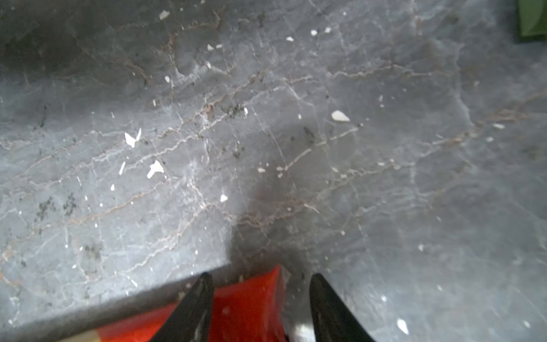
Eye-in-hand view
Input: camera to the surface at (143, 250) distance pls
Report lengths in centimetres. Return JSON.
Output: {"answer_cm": 11.4}
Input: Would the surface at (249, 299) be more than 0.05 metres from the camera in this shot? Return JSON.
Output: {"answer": true}
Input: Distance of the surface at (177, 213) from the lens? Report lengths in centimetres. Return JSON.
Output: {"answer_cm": 11.3}
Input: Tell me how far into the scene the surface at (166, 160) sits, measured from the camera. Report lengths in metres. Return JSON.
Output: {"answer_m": 0.114}
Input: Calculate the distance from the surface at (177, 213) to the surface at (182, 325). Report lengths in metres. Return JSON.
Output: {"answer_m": 0.064}
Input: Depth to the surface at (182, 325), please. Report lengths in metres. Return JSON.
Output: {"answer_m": 0.061}
